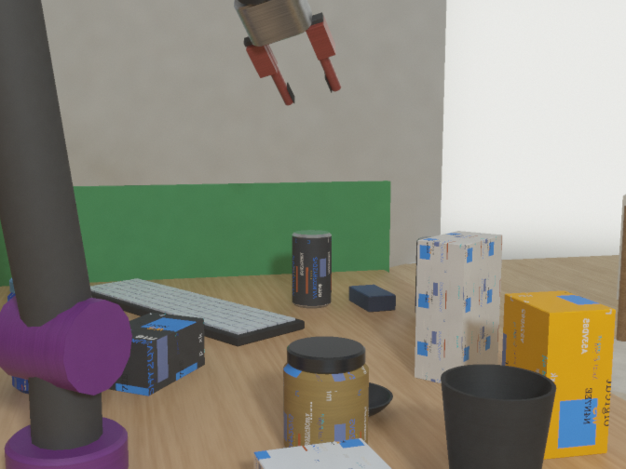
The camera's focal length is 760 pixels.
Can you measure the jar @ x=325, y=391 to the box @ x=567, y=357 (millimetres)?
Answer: The Euclidean distance from the jar @ x=325, y=391 to the box @ x=567, y=357 measures 216 mm.
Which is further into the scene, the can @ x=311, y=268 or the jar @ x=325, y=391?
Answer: Of the two, the can @ x=311, y=268 and the jar @ x=325, y=391, the farther is the can.
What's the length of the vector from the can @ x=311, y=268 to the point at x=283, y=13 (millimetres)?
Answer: Straight-line distance, the can @ x=311, y=268 to the point at x=283, y=13: 488 mm.
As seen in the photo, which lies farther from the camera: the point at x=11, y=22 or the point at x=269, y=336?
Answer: Of the point at x=11, y=22 and the point at x=269, y=336, the one sitting further away is the point at x=269, y=336.
